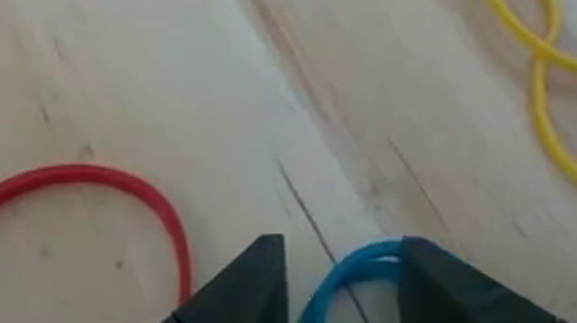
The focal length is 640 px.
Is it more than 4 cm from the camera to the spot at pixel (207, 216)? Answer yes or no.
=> Yes.
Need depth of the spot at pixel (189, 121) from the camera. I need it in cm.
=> 11.3 cm.
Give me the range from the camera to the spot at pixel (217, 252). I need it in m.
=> 0.102 m.
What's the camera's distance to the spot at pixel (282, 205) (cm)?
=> 10.7 cm.
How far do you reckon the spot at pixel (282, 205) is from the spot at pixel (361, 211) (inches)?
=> 0.5 in.
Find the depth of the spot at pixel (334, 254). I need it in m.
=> 0.103 m.
